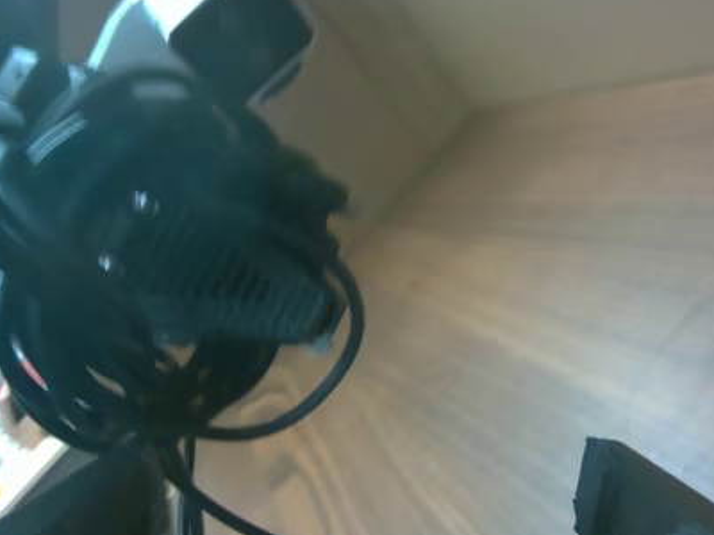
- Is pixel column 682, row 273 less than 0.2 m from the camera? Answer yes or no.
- No
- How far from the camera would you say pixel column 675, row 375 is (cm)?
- 39.3 cm
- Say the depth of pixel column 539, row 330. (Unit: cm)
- 52.0 cm
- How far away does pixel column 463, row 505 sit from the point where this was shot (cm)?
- 44.8 cm
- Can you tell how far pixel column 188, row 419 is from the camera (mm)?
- 141 mm
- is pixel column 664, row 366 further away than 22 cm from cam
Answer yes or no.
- Yes
